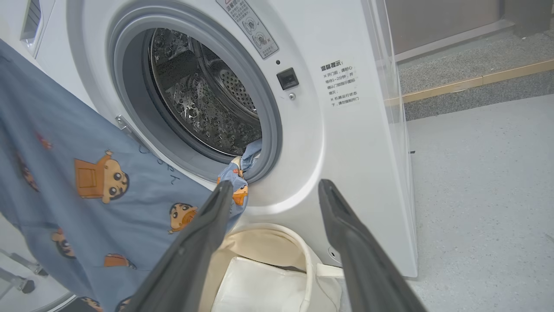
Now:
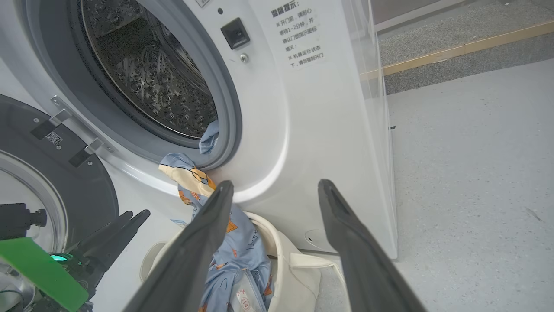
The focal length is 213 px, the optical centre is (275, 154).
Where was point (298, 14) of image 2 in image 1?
[342, 70]
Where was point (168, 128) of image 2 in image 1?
[207, 145]
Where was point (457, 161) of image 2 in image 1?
[476, 187]
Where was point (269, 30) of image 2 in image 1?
[317, 79]
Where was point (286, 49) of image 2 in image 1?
[329, 93]
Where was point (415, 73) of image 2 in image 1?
[434, 101]
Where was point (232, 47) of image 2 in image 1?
[283, 88]
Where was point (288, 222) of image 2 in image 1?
[314, 237]
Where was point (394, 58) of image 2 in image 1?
[414, 87]
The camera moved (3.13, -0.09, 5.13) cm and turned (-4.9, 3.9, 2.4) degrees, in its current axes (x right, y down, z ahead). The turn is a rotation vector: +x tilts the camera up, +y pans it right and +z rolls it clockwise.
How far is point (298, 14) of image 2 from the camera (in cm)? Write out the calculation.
Same point in image 1: (342, 70)
Lens distortion: small
Corrected for the turn = (342, 70) rotated by (4.9, -3.9, -2.4) degrees = (325, 47)
Disparity in y = 47 - 14 = 33 px
Pixels from centre = 47 - 154 = -107 px
Depth = (focal length * move down - pixels from centre * move ahead) / disparity = (213 * (-0.09) - (-107) * 5.13) / 33 = (-19.17 - (-548.91)) / 33 = 529.74 / 33 = 16.1 cm
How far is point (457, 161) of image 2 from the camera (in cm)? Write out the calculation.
Same point in image 1: (476, 187)
Lens distortion: too large to triangulate
Depth by eye: about 50.7 cm
